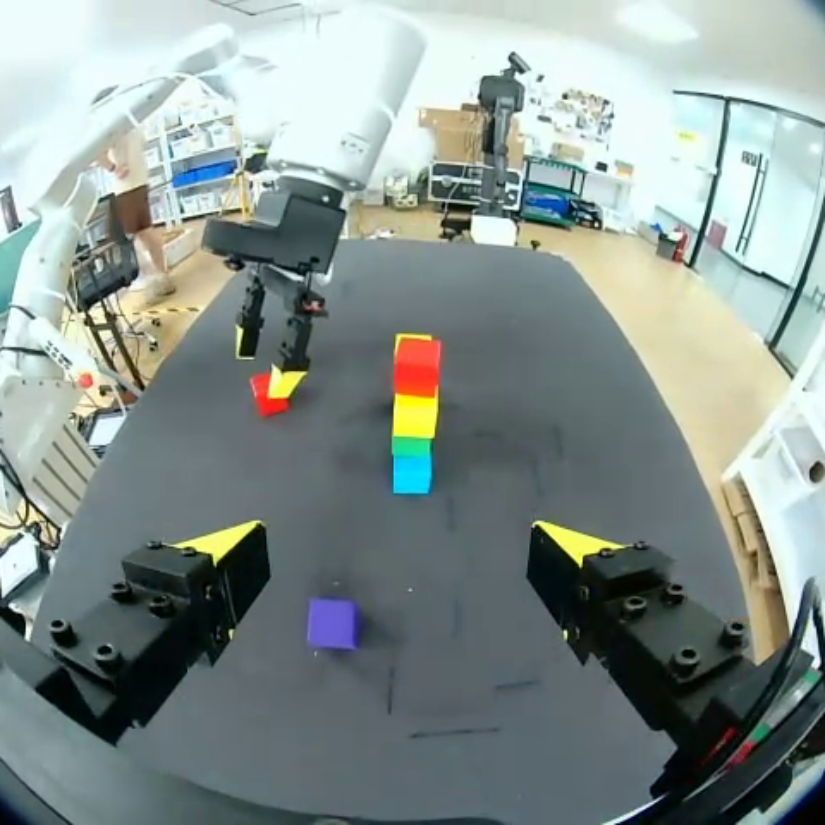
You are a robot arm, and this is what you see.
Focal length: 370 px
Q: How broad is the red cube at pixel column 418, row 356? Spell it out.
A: Thirty millimetres.
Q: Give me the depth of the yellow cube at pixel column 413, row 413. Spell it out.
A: Two hundred fifty-nine millimetres.
